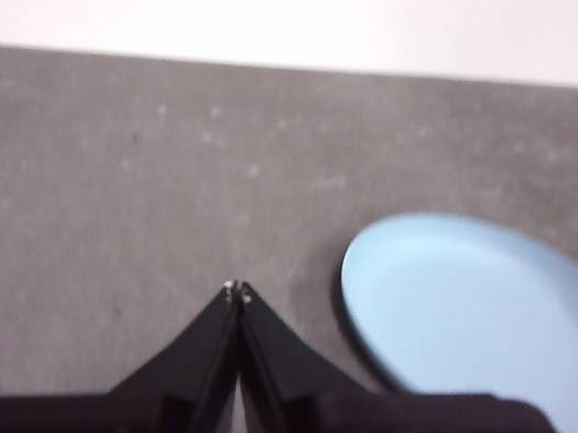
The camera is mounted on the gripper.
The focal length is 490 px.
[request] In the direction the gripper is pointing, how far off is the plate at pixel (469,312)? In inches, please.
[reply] around 7.1 in
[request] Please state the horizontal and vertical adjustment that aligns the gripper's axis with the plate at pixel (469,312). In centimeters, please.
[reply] 16.0 cm to the right, then 12.2 cm down
